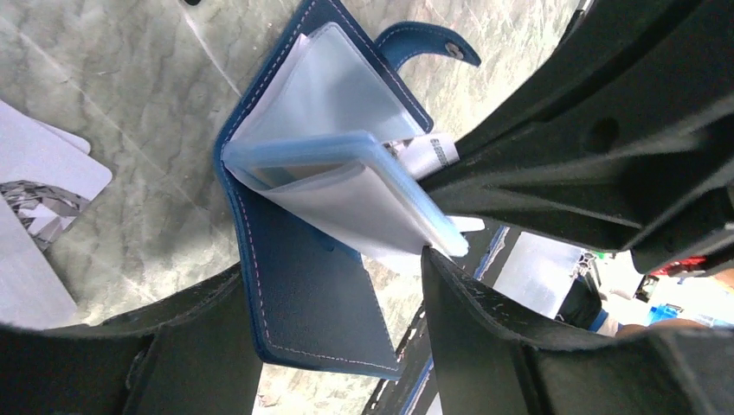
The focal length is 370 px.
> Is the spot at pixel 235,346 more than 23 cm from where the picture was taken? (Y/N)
N
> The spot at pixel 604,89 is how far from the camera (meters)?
It's roughly 0.088 m from the lens.
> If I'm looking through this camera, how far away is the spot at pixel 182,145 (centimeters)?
13.3 cm, roughly.
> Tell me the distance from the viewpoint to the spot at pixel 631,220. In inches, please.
Roughly 4.4 in from the viewpoint.
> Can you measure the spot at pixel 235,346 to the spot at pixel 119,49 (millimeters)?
I'd say 93 mm.
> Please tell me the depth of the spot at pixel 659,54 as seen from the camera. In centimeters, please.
7.6 cm, roughly.
